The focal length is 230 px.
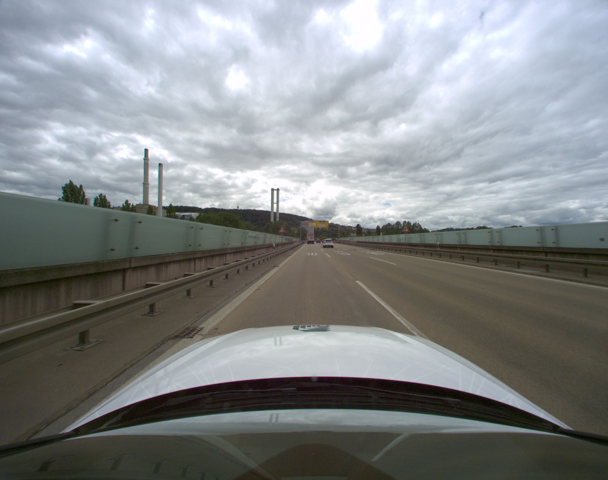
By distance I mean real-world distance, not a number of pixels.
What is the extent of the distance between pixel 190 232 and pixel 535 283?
11.7m

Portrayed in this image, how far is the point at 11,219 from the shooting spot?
10.0 ft

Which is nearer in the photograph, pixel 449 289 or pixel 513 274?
pixel 449 289

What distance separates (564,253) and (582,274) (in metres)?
1.92

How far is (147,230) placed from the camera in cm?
561

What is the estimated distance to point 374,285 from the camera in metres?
7.60

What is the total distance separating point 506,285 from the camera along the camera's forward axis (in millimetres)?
7406

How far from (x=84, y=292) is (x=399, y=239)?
2929 centimetres

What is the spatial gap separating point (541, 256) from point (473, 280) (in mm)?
5899

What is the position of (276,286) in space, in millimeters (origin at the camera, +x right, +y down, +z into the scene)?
(-1045, 1580, 7540)

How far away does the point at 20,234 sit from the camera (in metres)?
3.18

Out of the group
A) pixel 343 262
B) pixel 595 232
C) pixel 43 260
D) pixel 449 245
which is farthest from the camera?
pixel 449 245

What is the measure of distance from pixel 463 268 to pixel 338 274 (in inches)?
262

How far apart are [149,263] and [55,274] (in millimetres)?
2061

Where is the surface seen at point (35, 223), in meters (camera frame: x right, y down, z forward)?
(-3.97, -0.21, 3.32)

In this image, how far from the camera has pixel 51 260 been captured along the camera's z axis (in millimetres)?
3605

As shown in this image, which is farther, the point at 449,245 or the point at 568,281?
the point at 449,245

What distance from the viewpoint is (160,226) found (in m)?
6.13

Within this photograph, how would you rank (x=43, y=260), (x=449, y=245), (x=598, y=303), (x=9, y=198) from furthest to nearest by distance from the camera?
(x=449, y=245) > (x=598, y=303) > (x=43, y=260) > (x=9, y=198)

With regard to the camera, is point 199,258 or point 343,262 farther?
point 343,262

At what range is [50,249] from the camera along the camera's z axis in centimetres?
359

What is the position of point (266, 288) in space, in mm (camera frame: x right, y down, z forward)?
(-1342, 1565, 7228)

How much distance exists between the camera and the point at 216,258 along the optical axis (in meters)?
9.81
